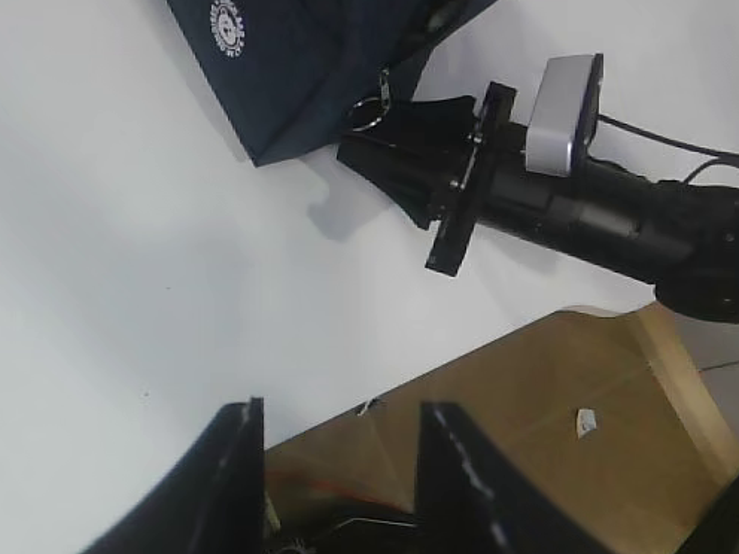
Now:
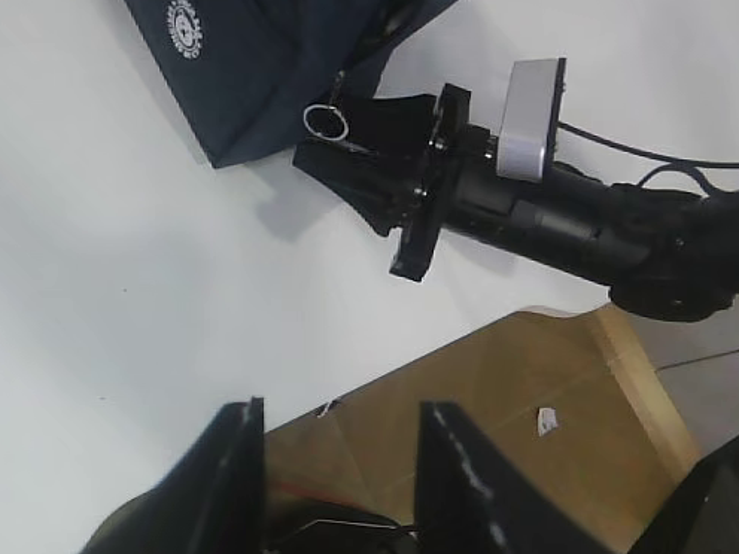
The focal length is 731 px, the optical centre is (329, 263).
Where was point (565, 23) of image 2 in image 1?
[610, 17]
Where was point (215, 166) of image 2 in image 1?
[256, 163]
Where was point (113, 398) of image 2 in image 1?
[157, 393]
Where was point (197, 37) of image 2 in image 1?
[239, 36]
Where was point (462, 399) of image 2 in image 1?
[499, 399]
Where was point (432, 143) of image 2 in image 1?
[471, 138]
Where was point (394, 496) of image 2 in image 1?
hidden
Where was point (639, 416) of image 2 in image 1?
[682, 418]
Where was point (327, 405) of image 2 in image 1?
[366, 404]
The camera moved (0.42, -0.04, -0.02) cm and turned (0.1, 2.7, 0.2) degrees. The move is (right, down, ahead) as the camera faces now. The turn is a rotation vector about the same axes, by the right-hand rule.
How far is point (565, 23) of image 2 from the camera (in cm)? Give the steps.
Match in image 1: (610, 17)
Lens distortion: small
Corrected for the turn = (610, 17) rotated by (-0.1, -2.7, -0.2) degrees = (570, 22)
Shift in x = 570 − 565 = 5 px, too small to triangulate
Depth ≈ 64.4 cm
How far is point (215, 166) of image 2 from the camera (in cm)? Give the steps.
Match in image 1: (256, 163)
Lens distortion: small
Corrected for the turn = (256, 163) rotated by (-0.1, -2.7, -0.2) degrees = (221, 164)
Shift in x = 221 − 215 = 6 px, too small to triangulate
Depth ≈ 47.7 cm
